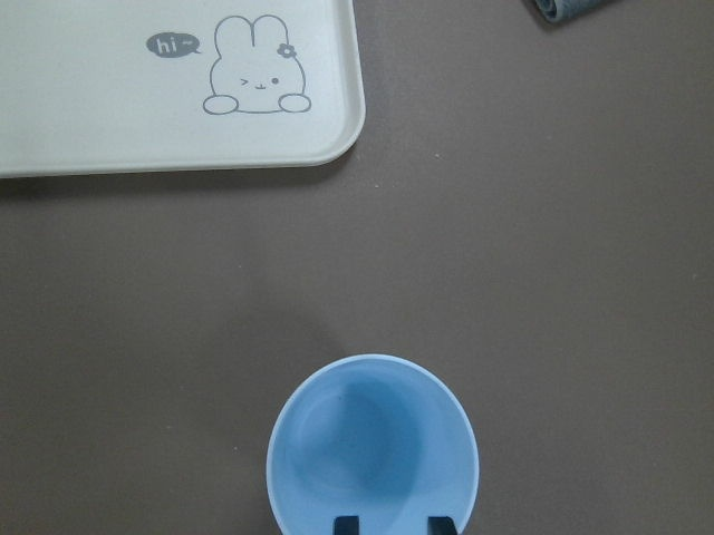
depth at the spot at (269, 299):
270 mm
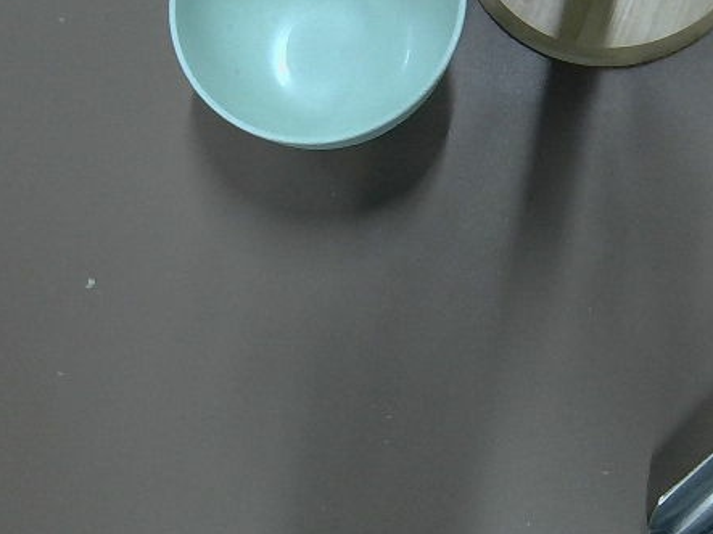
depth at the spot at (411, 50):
369 mm
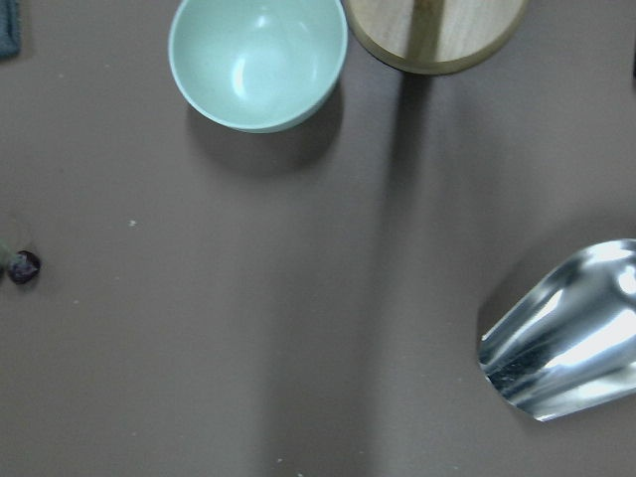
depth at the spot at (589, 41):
357 mm
